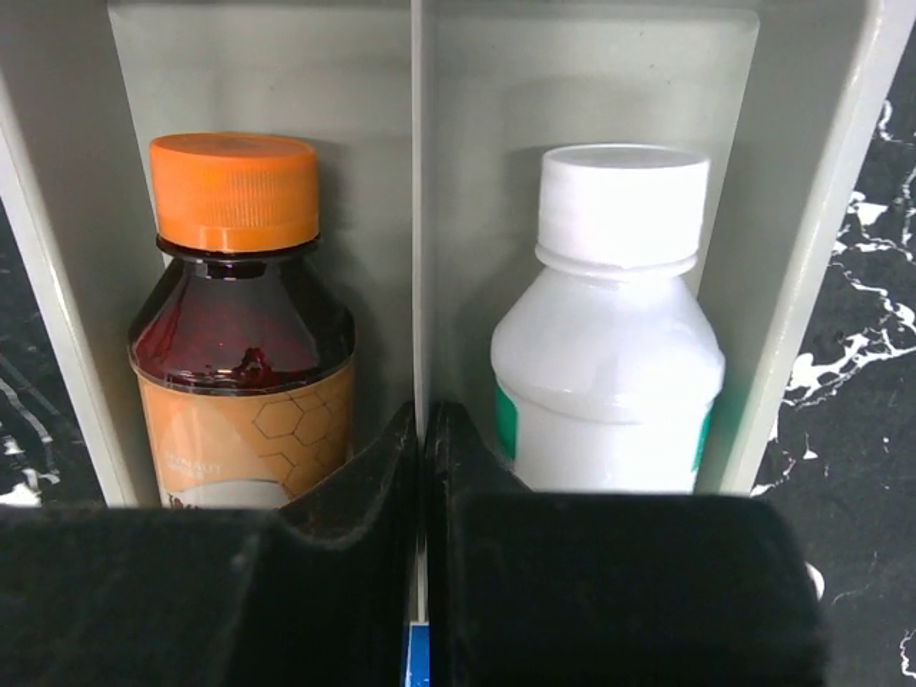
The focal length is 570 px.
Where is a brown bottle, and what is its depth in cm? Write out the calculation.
Pixel: (239, 337)
Edge pixels: (135, 320), (352, 320)
Span in pixels = 352 - 135 = 217 px
Actual span ≈ 4.8 cm
Distance from the camera = focal length * actual span / span in pixels = 570 * 4.8 / 217 = 12.6 cm
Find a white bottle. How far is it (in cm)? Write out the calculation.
Pixel: (608, 364)
Edge pixels: (504, 318), (704, 318)
Span in pixels = 704 - 504 = 200 px
Actual span ≈ 4.3 cm
Distance from the camera = focal length * actual span / span in pixels = 570 * 4.3 / 200 = 12.3 cm
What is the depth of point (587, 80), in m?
0.130
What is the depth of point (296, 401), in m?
0.125
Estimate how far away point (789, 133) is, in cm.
12.2
